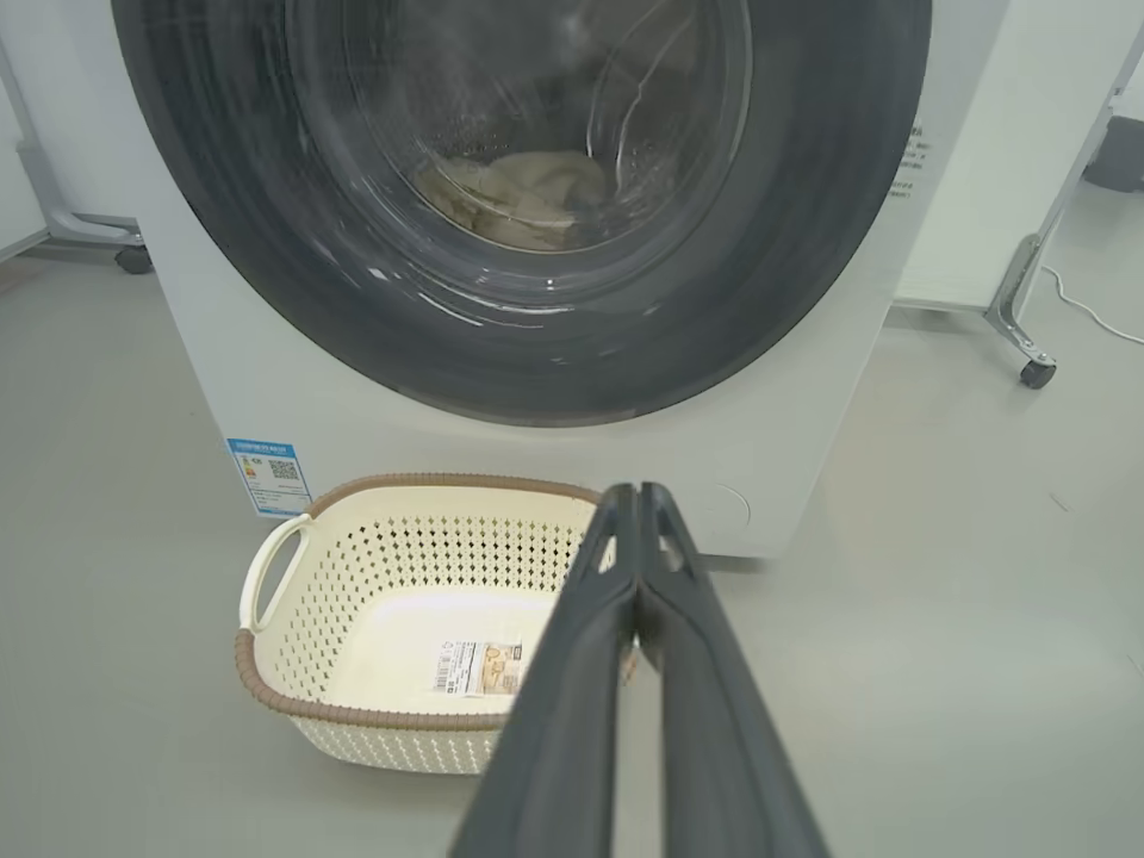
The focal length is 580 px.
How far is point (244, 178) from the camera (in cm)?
38.8
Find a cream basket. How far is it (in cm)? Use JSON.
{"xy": [431, 558], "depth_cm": 59.8}
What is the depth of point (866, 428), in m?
0.94
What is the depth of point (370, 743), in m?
0.41
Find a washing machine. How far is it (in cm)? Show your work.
Position in the image: (660, 287)
Edge pixels: (160, 278), (897, 278)
Span in the image = 897 − 160 = 737 px
Physical span ≈ 58.6 cm
Depth = focal length × physical span ÷ span in the image = 580 × 58.6 ÷ 737 = 46.1 cm
